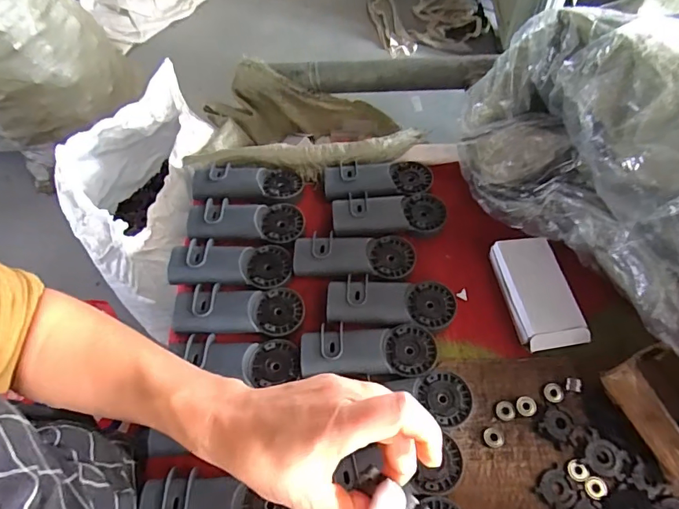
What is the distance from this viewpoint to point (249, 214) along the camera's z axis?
2.077 ft

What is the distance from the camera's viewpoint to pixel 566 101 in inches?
17.81

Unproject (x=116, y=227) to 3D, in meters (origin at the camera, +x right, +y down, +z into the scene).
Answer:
(-0.318, -0.039, 0.649)

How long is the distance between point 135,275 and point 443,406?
519 mm

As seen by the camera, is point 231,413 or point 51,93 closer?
point 231,413

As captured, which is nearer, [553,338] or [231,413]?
[231,413]

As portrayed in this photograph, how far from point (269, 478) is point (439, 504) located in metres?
0.285

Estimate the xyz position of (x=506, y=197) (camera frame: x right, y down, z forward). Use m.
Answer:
(0.229, -0.078, 0.609)

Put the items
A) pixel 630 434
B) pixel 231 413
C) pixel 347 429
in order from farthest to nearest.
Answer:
pixel 630 434 > pixel 231 413 > pixel 347 429

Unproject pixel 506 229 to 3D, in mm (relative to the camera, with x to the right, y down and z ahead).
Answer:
(240, -35, 638)

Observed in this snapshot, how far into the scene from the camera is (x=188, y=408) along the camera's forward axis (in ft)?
0.893

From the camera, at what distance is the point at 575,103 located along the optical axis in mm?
439

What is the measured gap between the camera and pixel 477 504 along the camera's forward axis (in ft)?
1.556

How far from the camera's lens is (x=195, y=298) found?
581mm

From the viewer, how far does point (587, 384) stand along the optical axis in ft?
1.718

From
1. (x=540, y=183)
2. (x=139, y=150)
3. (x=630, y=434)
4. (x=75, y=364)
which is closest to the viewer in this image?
(x=75, y=364)

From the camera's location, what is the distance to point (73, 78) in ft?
4.770

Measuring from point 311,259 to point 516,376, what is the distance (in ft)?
0.967

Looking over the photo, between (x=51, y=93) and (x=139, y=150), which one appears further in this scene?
(x=51, y=93)

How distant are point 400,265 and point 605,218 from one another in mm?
250

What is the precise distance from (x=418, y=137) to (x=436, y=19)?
1.628 m

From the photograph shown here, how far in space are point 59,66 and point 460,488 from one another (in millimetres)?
1590

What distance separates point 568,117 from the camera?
46.5 centimetres
